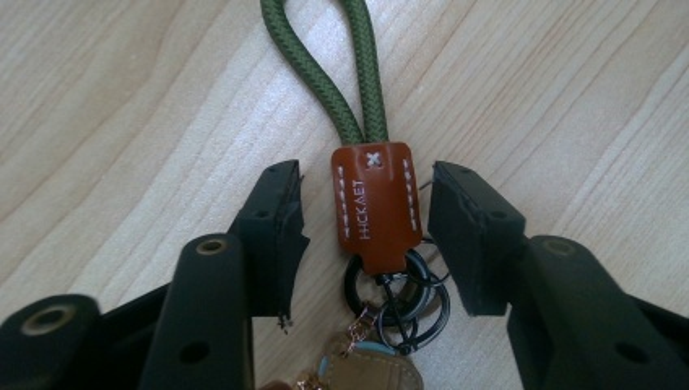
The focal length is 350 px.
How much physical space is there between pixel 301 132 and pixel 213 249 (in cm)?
5.5

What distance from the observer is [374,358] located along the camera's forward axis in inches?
4.48

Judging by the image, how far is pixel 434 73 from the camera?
4.69 inches

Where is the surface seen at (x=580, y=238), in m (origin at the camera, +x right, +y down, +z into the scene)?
(0.082, 0.015, 0.122)

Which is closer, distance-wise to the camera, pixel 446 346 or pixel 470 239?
pixel 470 239

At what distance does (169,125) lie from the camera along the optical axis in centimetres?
11.5

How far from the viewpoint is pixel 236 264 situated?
69 millimetres

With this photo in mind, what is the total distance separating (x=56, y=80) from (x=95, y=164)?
30 mm

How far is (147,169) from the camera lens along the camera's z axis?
115 mm

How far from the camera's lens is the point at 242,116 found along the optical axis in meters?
0.116

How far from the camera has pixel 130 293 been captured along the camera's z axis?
11.5cm

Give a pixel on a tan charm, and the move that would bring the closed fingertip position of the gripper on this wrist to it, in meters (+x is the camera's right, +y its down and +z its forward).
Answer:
(369,368), offset (-0.002, 0.054, 0.001)

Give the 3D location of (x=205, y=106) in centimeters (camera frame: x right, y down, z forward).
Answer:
(-4.6, -2.9, 11.5)

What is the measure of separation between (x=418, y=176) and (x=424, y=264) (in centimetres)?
2.9

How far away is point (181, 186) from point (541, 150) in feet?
0.402

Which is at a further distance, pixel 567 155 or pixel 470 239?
pixel 567 155

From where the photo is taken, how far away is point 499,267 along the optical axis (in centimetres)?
7.7

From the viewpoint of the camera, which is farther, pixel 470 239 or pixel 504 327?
pixel 504 327
